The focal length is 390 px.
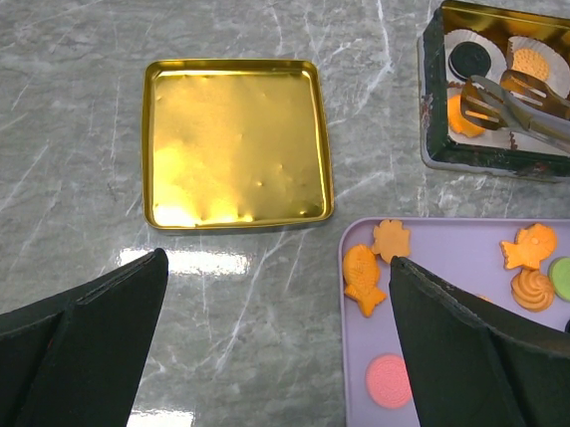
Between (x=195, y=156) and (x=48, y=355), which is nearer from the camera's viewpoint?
(x=48, y=355)

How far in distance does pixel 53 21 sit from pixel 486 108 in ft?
1.439

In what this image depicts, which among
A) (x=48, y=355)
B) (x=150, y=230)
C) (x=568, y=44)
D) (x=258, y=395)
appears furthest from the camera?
(x=568, y=44)

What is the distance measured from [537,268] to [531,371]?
0.375m

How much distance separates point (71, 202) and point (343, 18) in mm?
350

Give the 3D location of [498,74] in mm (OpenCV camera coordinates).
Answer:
(239, -156, 429)

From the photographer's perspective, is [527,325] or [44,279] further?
[44,279]

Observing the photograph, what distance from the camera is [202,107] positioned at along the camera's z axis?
0.393m

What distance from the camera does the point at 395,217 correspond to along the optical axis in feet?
1.264

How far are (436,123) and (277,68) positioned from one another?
17.3 cm

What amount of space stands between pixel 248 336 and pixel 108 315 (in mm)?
250

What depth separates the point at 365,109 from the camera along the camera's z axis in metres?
0.416

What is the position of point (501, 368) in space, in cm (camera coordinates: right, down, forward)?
(3.9, 2.8, 6.9)

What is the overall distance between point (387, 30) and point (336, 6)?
0.065 m

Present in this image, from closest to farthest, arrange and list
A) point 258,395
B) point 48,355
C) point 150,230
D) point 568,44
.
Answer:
point 48,355, point 258,395, point 150,230, point 568,44

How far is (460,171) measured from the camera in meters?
0.408

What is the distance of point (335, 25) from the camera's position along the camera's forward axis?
17.43 inches

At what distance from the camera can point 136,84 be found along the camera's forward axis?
39.6 cm

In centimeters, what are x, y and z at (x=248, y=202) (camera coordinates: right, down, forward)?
(-3.4, -1.0, 37.2)

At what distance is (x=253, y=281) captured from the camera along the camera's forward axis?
0.354 m

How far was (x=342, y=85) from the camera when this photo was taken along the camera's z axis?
0.422 m

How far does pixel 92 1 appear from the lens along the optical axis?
41.7cm

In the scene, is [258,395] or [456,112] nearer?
[258,395]
